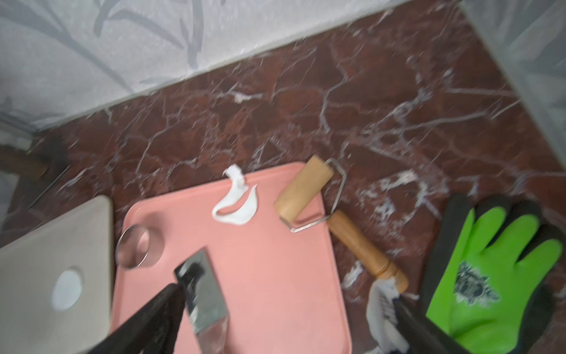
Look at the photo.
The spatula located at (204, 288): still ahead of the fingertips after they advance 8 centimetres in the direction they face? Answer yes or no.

Yes

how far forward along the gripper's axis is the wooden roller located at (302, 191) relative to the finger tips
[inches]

7.2 inches

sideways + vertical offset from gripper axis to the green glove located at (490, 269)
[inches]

Right: 9.6 inches, down: 4.0 inches

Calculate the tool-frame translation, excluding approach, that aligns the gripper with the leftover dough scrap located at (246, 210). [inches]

Left: 2.1 inches, down: 4.3 inches

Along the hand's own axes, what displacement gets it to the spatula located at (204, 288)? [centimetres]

Left: 11.9 centimetres, down: 20.4 centimetres, forward: 15.0 centimetres

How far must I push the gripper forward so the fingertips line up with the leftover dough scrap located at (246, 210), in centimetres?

21.7 centimetres

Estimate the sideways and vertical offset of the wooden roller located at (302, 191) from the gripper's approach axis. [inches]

Right: 1.4 inches, down: 2.1 inches

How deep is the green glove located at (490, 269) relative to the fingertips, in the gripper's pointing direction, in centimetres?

10.0 centimetres

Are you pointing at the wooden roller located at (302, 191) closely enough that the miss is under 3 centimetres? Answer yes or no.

No

